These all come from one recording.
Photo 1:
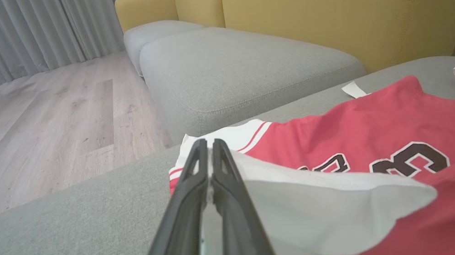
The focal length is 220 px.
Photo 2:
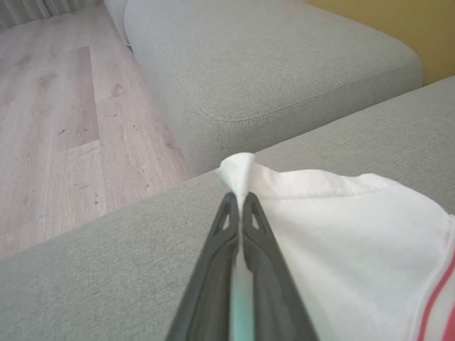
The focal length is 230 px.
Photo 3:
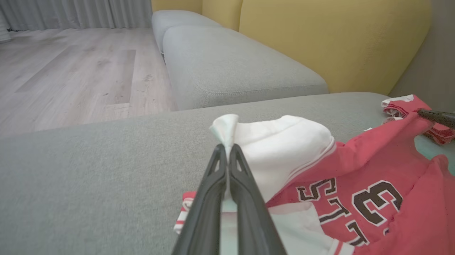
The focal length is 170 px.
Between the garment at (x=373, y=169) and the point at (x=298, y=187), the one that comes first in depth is the point at (x=298, y=187).
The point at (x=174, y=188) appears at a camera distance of 0.7 feet.
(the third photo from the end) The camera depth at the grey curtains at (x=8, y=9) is 7.7 feet.
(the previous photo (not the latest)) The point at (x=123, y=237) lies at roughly 0.7 feet from the camera.
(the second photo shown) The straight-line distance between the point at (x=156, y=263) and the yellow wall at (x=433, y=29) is 2.4 feet.
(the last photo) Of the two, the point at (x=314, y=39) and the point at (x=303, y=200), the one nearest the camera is the point at (x=303, y=200).
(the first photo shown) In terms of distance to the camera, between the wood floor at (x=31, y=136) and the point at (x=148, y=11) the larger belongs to the point at (x=148, y=11).
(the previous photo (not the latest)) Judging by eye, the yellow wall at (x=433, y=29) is 1.6 feet from the camera.
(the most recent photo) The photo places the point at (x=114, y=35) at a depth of 7.7 feet.
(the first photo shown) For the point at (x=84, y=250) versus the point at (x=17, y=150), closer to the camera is the point at (x=84, y=250).
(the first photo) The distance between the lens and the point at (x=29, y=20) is 8.1 feet.
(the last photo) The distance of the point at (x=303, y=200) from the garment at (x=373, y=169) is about 0.4 feet.
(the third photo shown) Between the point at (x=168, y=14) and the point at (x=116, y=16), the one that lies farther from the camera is the point at (x=116, y=16).
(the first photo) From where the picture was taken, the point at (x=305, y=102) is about 1.4 feet away.
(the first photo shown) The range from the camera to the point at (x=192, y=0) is 6.0 feet.
